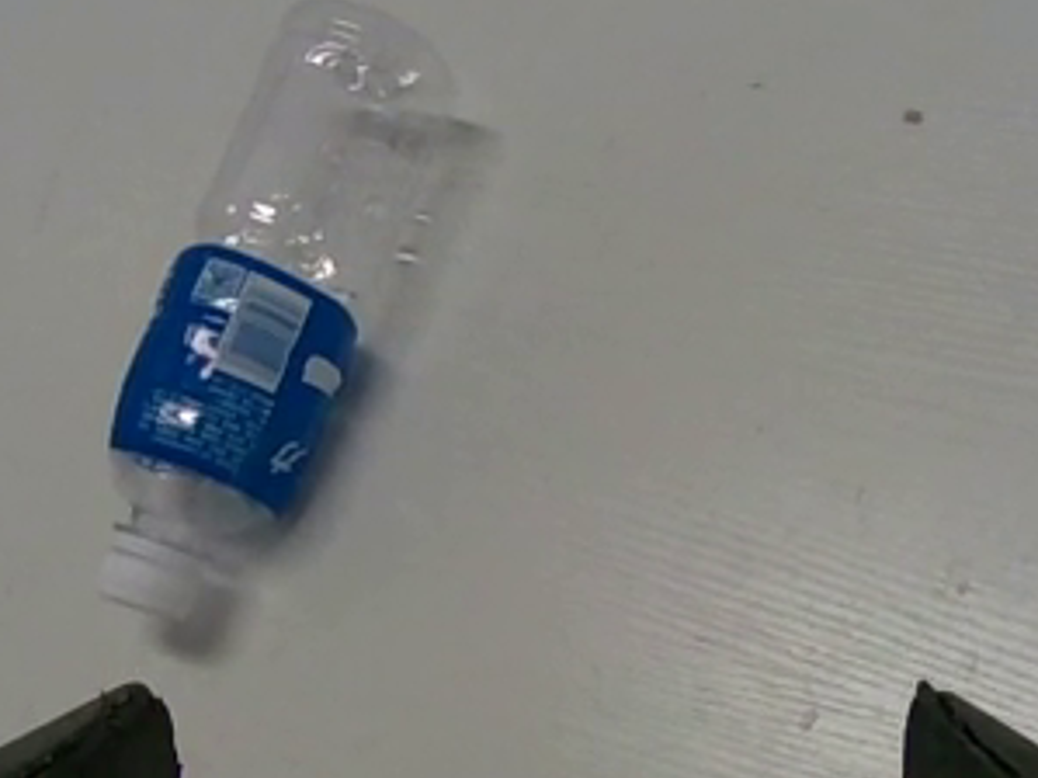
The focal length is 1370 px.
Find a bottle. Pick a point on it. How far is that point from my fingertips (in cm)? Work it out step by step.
Where the fingertips would meet: at (536, 721), depth: about 14.9 cm
Bottle: at (341, 158), depth: about 49.4 cm
Ahead = object depth - fingertip depth = 49.4 - 14.9 = 34.5 cm
Right of the fingertips: about -8.6 cm
Down from the fingertips: about -16.6 cm
Straight-line distance = sqrt(ahead^2 + right^2 + down^2) = sqrt(34.5^2 + (-8.6)^2 + (-16.6)^2) = 39.2 cm
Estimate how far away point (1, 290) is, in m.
0.544
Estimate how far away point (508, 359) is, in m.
0.455
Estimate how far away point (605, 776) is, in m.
0.397
